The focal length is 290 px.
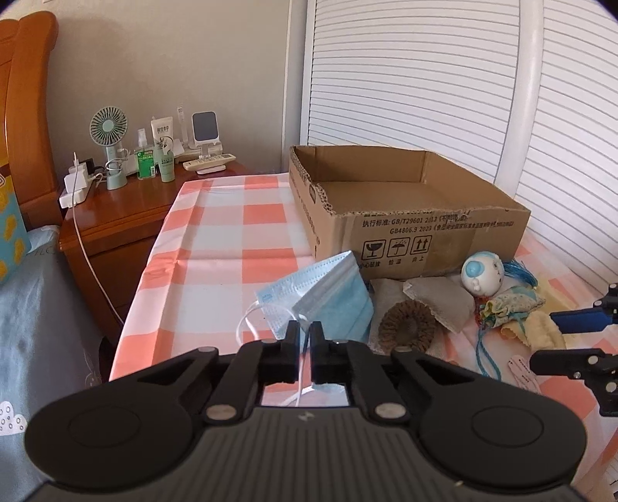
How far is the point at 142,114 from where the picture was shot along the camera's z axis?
0.698 meters

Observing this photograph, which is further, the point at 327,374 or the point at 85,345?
the point at 85,345

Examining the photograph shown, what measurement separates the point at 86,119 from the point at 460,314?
0.987 m

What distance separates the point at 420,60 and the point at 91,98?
0.903m

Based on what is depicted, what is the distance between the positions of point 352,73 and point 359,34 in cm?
12.4

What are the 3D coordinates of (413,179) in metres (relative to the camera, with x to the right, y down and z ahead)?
(0.186, -0.135, 0.463)

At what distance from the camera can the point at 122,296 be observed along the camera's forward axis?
0.517 m

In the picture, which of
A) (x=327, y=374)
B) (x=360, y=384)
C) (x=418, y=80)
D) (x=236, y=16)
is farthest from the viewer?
(x=236, y=16)

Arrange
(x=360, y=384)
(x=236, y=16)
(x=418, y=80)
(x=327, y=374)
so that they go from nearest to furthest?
1. (x=360, y=384)
2. (x=327, y=374)
3. (x=418, y=80)
4. (x=236, y=16)

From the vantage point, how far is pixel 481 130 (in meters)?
0.455

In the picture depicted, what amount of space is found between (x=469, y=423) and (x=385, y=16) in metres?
0.812

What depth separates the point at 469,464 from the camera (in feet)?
0.122

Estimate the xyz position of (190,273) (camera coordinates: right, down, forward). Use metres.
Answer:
(-0.109, 0.016, 0.258)

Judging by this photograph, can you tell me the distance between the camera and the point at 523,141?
14.81 inches

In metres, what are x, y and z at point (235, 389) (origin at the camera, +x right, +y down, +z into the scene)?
(-0.018, 0.033, 0.065)

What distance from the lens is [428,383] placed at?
2.58 inches

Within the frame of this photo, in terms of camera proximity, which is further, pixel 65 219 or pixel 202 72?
pixel 202 72

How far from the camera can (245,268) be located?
0.271m

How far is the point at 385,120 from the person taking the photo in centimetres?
66.1

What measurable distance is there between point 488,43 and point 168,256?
2.127 feet

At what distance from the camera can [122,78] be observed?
60.6 centimetres

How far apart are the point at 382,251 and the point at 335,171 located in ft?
0.777

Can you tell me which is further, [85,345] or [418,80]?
[418,80]
